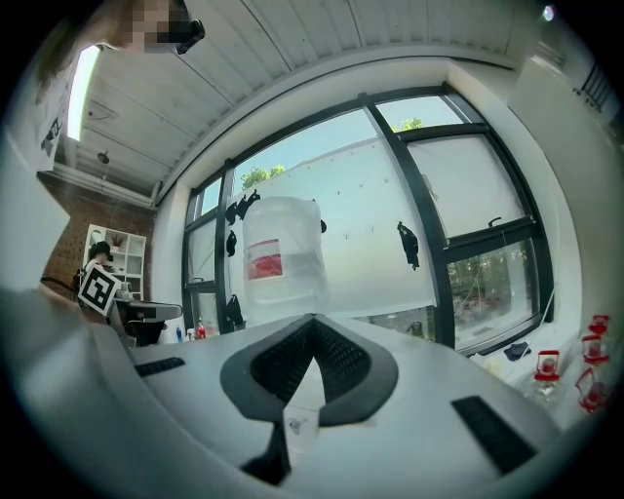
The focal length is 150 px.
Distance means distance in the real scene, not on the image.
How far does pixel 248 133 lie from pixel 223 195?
77.7 cm

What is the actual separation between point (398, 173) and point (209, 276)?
80.85 inches

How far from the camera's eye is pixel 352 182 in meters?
1.010

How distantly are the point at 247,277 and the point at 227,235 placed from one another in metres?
1.263

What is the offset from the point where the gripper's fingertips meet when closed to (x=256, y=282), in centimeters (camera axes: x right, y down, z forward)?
(-14.9, 5.0, 28.6)

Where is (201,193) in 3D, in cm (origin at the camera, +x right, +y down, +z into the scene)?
(-185.7, -87.2, 204.5)

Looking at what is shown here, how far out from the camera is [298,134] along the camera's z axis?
1.362 meters

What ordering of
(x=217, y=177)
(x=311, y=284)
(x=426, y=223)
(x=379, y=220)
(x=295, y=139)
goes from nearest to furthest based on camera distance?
1. (x=311, y=284)
2. (x=426, y=223)
3. (x=379, y=220)
4. (x=295, y=139)
5. (x=217, y=177)

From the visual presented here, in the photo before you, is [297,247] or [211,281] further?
[211,281]

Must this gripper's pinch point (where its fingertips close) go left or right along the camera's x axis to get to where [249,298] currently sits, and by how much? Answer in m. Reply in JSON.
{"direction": "left", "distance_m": 0.182}

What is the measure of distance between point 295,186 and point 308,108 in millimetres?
895

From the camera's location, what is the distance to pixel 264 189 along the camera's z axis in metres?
1.373

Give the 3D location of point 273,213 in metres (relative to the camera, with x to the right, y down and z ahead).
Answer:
(-0.116, -0.094, 0.425)

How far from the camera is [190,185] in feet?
6.485

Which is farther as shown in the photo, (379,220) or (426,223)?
(379,220)

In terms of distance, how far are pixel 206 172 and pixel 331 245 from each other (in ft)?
7.220

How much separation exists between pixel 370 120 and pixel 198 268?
2490 millimetres

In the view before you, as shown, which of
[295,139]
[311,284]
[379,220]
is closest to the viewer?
[311,284]

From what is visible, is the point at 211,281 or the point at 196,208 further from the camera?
the point at 196,208

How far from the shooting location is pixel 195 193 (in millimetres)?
2068

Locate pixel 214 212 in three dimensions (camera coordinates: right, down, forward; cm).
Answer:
(-117.7, -39.4, 156.8)

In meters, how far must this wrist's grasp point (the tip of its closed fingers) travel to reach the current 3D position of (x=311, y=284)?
0.286

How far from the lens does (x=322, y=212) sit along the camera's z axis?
107.0 cm

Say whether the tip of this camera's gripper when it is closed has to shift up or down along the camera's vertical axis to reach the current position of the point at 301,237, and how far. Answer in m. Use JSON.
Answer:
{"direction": "up", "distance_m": 0.077}

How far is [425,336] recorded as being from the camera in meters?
0.684

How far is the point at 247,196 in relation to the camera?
1.456 m

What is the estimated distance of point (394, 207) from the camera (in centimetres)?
86.4
